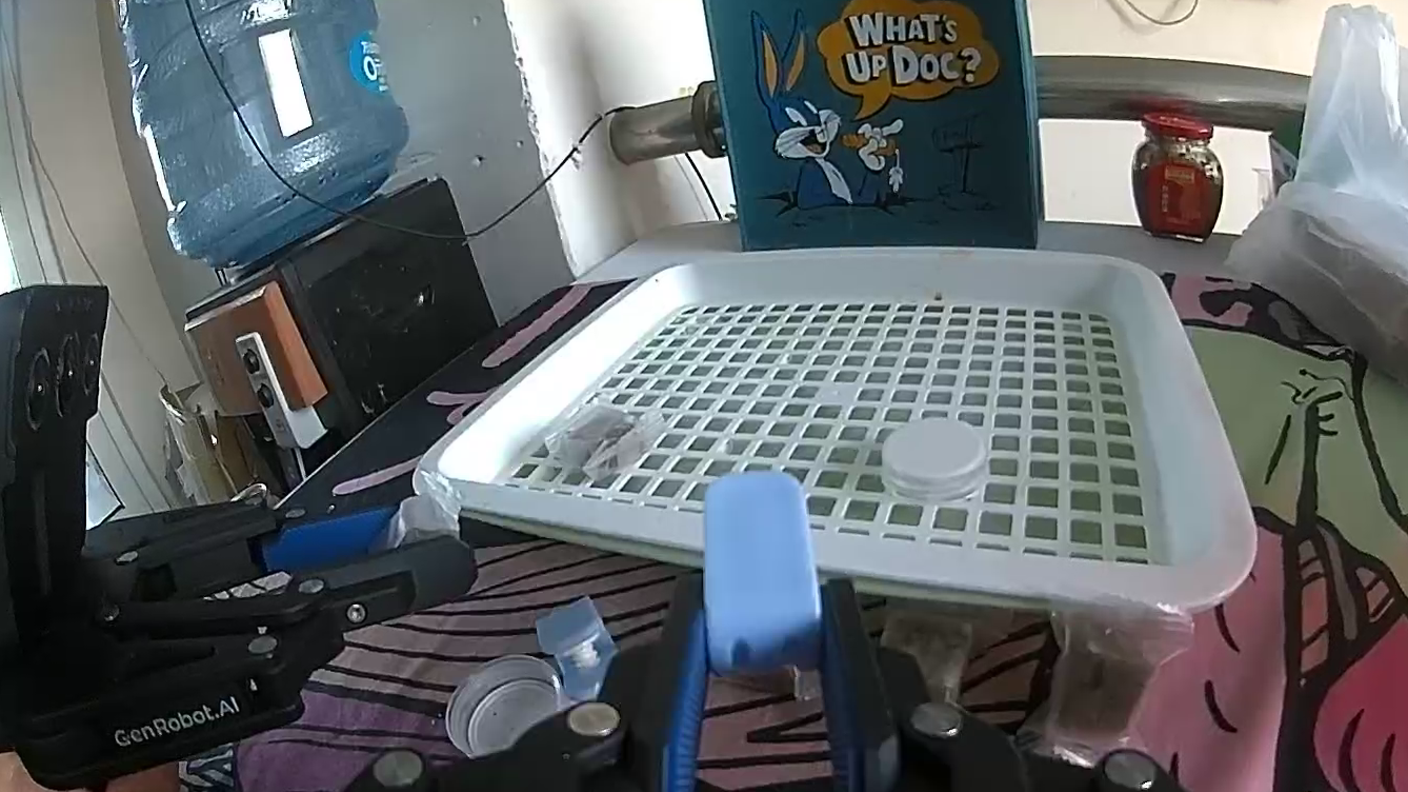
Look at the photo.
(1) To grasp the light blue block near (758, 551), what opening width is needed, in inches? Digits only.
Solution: 0.8
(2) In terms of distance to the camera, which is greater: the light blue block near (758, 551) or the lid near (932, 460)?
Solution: lid
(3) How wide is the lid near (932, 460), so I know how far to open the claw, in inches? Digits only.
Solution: 1.5
